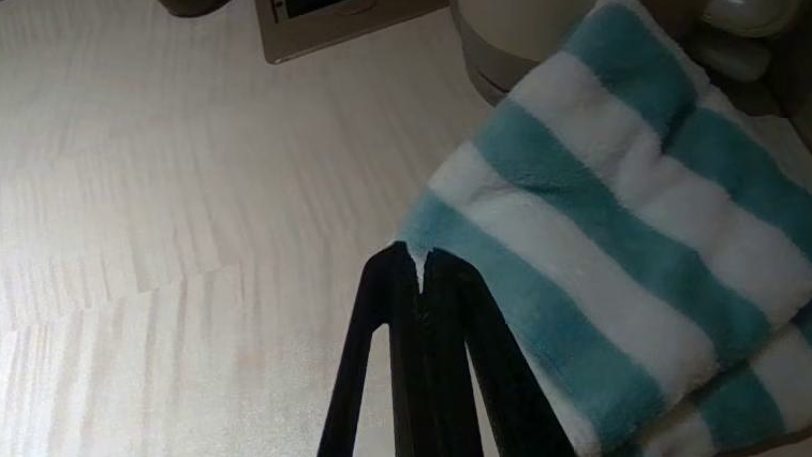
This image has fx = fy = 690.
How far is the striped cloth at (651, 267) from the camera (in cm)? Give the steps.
Actual size ≈ 18.4 cm
Opposite edges: (514, 91), (780, 434)
Size in the image = √((780 - 514)² + (434 - 91)²) = 434 px
Depth = focal length × actual size / size in the image = 690 × 18.4 / 434 = 29.3 cm
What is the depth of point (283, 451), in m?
0.35
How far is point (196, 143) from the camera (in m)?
0.46
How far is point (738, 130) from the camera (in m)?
0.30
